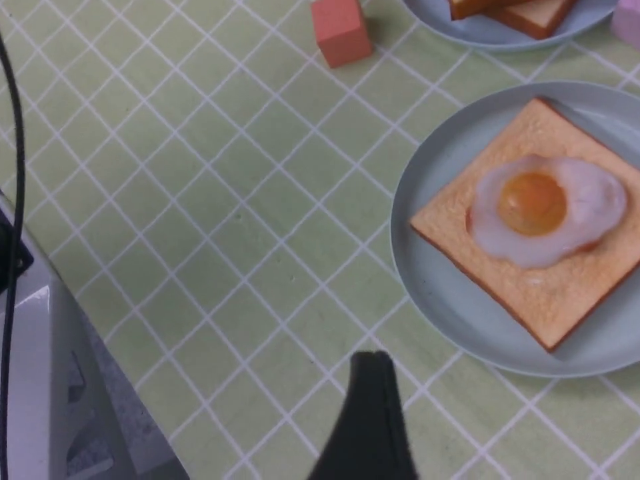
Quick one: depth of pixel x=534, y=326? about 35.8 cm
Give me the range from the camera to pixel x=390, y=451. about 8.9 cm
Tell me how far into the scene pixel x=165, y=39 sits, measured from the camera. about 55.7 cm
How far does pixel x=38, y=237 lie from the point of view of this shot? about 52.9 cm
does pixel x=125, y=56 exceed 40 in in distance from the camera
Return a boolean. false
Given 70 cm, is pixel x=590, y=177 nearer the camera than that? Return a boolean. true
